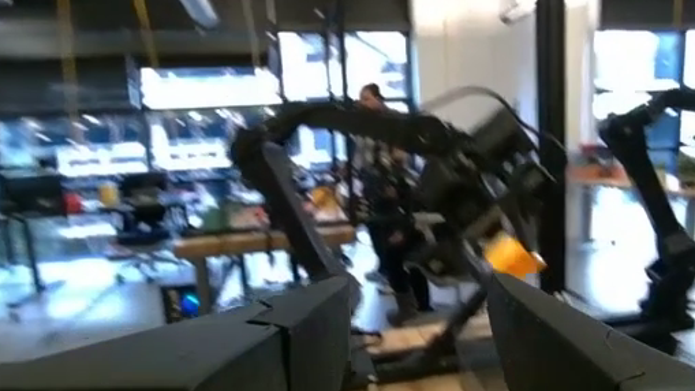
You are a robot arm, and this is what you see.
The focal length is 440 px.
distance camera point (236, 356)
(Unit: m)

0.05 meters

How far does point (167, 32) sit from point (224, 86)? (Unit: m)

0.72 meters

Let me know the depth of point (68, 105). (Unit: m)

4.28 meters

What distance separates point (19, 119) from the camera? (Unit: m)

4.23 meters

